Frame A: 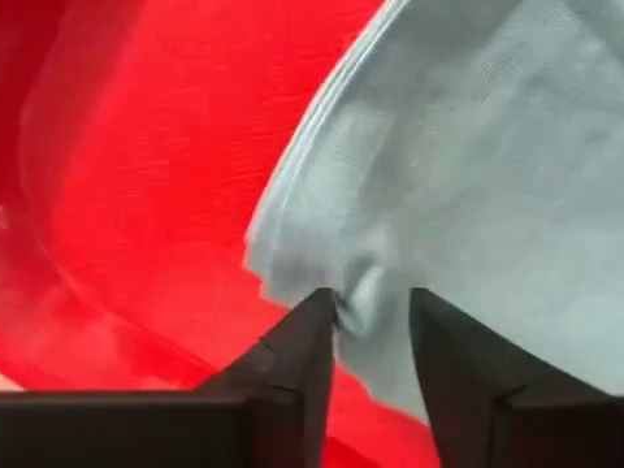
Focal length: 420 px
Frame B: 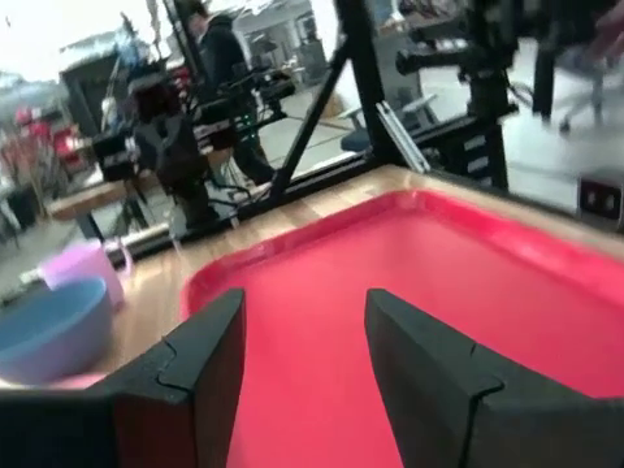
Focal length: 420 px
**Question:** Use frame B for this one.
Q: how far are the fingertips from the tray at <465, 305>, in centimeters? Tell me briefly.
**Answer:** roughly 30.2 cm

